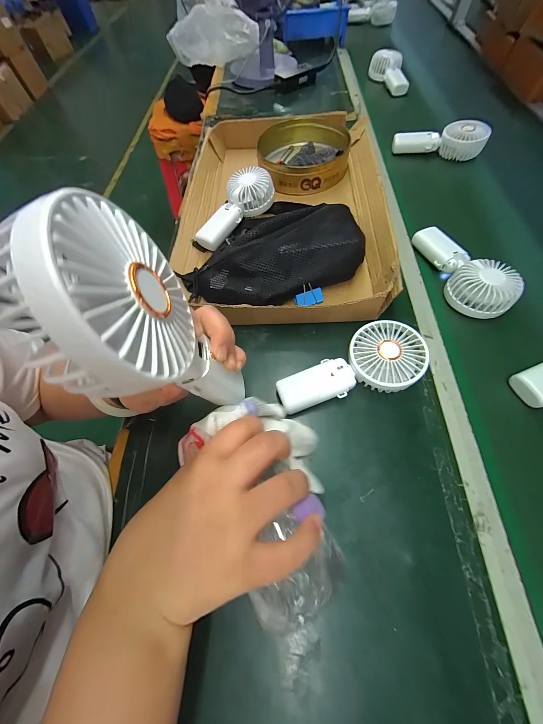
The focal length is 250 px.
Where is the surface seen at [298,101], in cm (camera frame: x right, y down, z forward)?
(7.7, -73.4, 70.4)

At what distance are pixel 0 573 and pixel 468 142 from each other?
891mm

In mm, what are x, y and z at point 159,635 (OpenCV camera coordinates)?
(-57, 139, 127)

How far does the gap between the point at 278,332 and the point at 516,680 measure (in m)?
0.403

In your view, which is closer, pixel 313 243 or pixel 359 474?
pixel 359 474

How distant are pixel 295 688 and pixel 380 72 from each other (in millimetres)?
1273

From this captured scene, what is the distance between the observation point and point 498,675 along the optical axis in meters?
0.208

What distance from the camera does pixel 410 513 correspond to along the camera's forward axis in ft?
0.863

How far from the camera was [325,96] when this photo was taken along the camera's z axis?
0.700m

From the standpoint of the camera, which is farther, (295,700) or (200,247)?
(200,247)

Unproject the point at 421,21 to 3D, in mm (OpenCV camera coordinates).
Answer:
(579, -1312, 962)

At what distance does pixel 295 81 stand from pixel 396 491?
3.379ft

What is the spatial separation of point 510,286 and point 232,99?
0.837 metres

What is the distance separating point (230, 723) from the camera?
20.7 centimetres

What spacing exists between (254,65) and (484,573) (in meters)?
1.218

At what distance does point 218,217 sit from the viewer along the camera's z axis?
438 millimetres

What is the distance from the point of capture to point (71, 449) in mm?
294

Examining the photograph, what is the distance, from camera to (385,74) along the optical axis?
72.8cm

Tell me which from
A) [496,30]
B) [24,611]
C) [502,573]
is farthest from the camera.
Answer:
[496,30]

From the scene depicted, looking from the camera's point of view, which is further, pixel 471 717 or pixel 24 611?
pixel 471 717

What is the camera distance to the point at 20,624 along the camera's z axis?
154 mm

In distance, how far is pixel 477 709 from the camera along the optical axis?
20.0 cm

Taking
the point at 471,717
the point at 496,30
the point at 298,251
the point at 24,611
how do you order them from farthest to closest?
the point at 496,30 → the point at 298,251 → the point at 471,717 → the point at 24,611
